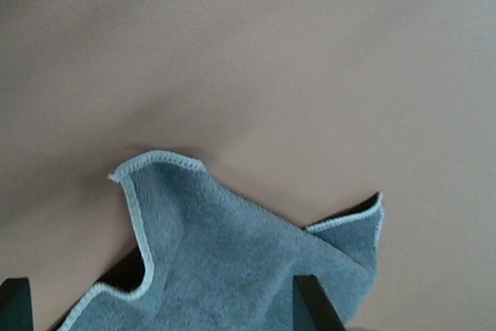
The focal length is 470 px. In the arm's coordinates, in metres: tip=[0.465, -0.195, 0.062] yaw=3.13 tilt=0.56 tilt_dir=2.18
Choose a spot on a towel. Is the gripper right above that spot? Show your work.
Towel: at (227, 299)
Going straight down, the gripper lands at: (121, 171)
Gap right in the image ~ 0.057 m
Gap up in the image ~ -0.117 m
Image right, in the arm's axes = (cos(yaw), sin(yaw)) = (cos(3.13), sin(3.13)) = (-1.000, 0.012)
Image up, in the arm's axes = (-sin(yaw), cos(yaw)) = (-0.012, -1.000)
Move = gap right * image right + gap up * image up = 0.057 * (-1.000, 0.012) + (-0.117) * (-0.012, -1.000) = (-0.056, 0.118) m
New position = tip + move = (0.465, -0.195) + (-0.056, 0.118) = (0.409, -0.077) m
Distance to move = sqrt((-0.056)**2 + 0.118**2) = 0.131 m
Lined up (within 0.02 m)? 0.131 >= 0.02, so no
